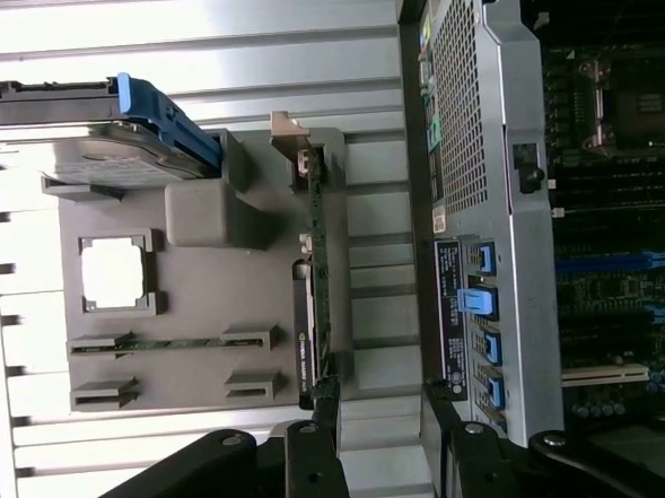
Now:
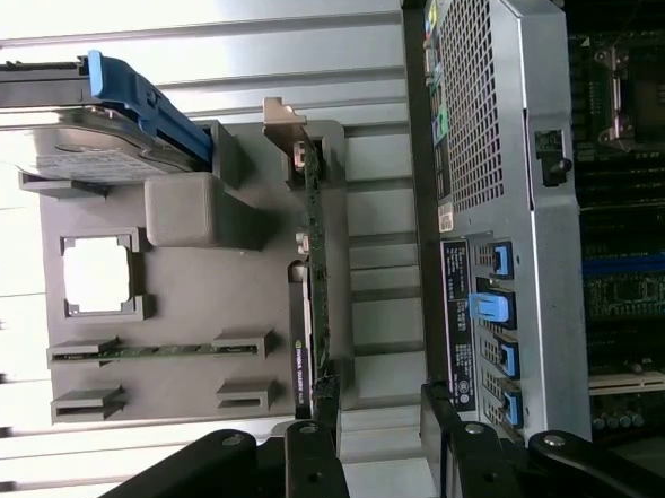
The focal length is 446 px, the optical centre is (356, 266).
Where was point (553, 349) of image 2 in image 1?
[529, 337]
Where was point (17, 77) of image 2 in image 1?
[54, 96]
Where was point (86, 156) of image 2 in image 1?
[108, 164]
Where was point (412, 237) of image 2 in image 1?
[408, 238]
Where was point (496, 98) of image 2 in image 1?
[480, 113]
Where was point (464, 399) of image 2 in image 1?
[457, 389]
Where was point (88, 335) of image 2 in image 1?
[104, 330]
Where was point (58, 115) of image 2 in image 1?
[88, 129]
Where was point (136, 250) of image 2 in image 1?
[149, 249]
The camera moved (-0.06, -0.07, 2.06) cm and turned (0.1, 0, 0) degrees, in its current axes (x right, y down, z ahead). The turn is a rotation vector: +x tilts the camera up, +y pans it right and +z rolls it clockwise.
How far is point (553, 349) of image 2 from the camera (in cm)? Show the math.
In image 1: (529, 337)
Lens distortion: small
Corrected for the turn = (529, 337) rotated by (-0.1, 0, 0) degrees = (529, 338)
Shift in x = 529 - 553 = -24 px
Pixels from centre = 529 - 356 = 173 px
Depth = (focal length * move right - pixels from centre * move ahead) / shift = (446 * (-0.06) - 173 * 2.06) / (-24) = (-26.76 - 356.38) / (-24) = -383.14 / (-24) = 16.0 cm
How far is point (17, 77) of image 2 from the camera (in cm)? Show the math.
In image 1: (54, 96)
Lens distortion: small
Corrected for the turn = (54, 96) rotated by (-0.1, 0, 0) degrees = (54, 97)
Shift in x = 54 - 17 = 37 px
Pixels from centre = 54 - 356 = -302 px
Depth = (focal length * move right - pixels from centre * move ahead) / shift = (446 * (-0.06) - (-302) * 2.06) / 37 = (-26.76 - (-622.12)) / 37 = 595.36 / 37 = 16.1 cm
